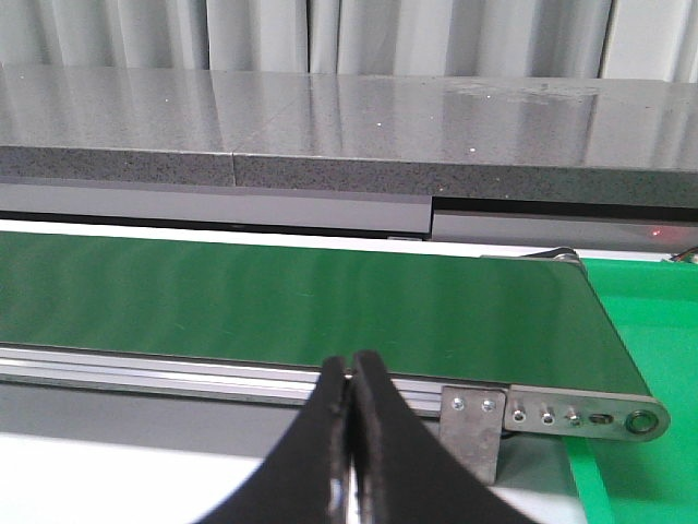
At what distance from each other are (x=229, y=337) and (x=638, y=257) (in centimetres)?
46.5

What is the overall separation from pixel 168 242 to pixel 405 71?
78.9 cm

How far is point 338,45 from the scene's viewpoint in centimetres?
110.9

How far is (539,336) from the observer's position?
0.334 m

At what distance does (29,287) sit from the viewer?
0.383 metres

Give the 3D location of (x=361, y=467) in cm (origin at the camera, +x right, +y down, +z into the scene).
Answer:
(0.3, 3.7, 9.2)

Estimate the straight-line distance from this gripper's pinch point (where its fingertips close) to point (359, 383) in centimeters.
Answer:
2.0

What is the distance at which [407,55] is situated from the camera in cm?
108.6

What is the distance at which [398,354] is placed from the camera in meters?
0.316

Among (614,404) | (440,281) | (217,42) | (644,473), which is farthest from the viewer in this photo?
(217,42)

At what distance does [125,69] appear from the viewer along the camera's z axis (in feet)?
3.720

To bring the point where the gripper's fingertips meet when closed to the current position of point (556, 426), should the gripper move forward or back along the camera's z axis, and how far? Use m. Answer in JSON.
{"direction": "forward", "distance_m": 0.174}

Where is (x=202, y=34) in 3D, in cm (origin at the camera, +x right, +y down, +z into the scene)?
(-30.0, -45.0, 113.4)

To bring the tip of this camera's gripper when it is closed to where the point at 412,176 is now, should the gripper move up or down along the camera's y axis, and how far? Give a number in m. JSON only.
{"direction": "up", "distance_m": 0.111}

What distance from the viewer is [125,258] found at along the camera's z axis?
1.387 ft

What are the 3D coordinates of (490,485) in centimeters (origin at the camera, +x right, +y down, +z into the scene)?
(8.5, 13.9, 31.9)

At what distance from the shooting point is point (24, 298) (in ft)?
1.211

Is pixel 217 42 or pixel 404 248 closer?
pixel 404 248

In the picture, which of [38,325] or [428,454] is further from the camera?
[38,325]

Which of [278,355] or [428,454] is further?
[278,355]

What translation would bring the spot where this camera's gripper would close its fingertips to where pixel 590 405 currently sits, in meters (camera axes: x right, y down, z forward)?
(0.126, 0.050, 0.169)

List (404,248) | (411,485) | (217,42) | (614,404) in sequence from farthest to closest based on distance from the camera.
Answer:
1. (217,42)
2. (404,248)
3. (614,404)
4. (411,485)

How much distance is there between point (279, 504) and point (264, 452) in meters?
0.299

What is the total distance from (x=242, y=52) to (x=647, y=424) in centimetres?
105.1

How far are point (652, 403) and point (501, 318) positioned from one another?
0.318ft

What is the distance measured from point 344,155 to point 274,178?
83 mm

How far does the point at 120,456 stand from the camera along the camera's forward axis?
34.0cm
